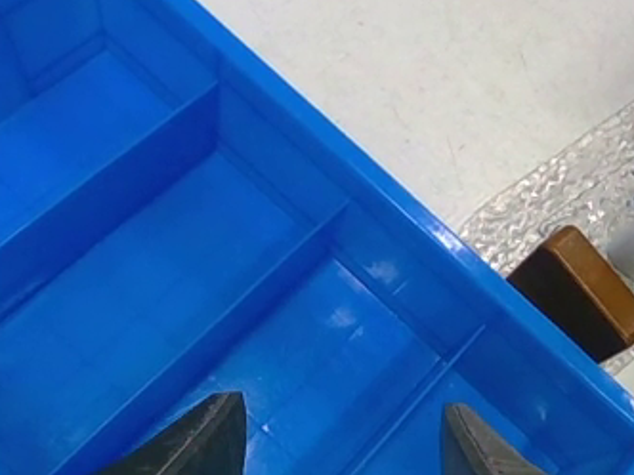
Operator: Could you work out how far sideways the hand has to go to line up with the blue bin located at (56, 218)?
a: left by 13 cm
b: right by 13 cm
Robot: a
Operator: please estimate depth for the blue bin located at (56, 218)
a: 18 cm
b: 32 cm
c: 57 cm
Robot: b
